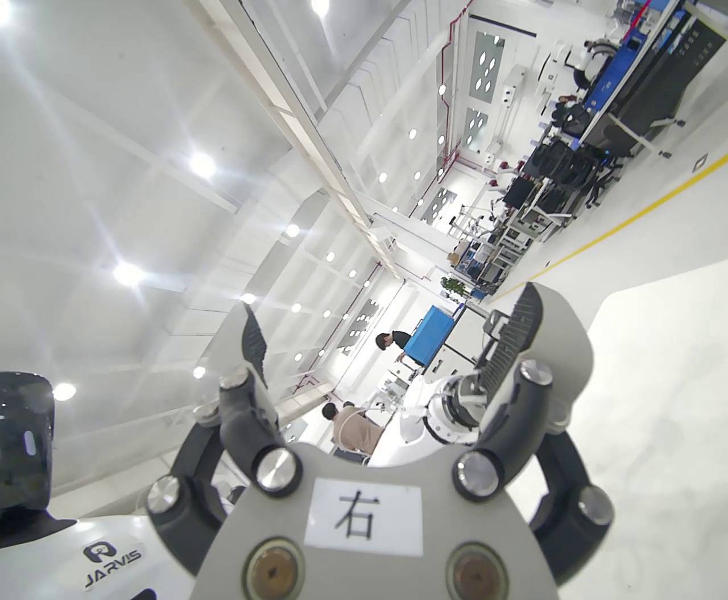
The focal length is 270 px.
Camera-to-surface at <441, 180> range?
6.29 m
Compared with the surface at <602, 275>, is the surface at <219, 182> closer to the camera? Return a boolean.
false
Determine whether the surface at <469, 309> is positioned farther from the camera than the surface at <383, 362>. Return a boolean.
false
